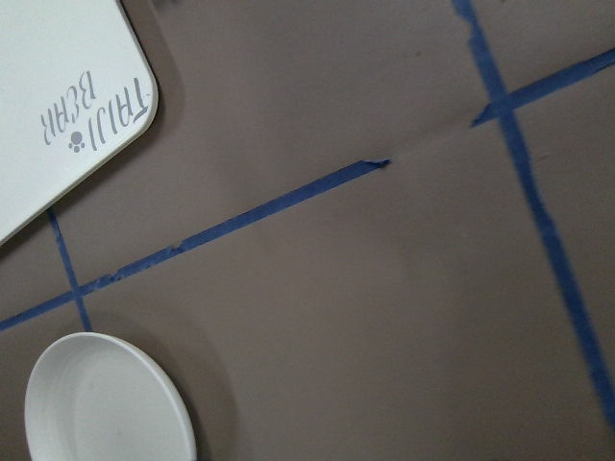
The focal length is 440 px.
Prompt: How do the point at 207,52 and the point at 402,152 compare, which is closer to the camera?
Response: The point at 402,152.

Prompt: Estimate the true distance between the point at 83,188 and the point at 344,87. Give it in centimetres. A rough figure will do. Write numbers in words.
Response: Twenty-six centimetres.

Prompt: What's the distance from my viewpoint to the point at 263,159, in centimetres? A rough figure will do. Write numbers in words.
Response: Thirty-three centimetres.

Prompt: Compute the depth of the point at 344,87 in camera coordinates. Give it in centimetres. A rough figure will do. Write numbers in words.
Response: Thirty centimetres.

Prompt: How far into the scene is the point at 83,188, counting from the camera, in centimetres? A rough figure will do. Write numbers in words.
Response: Forty centimetres.

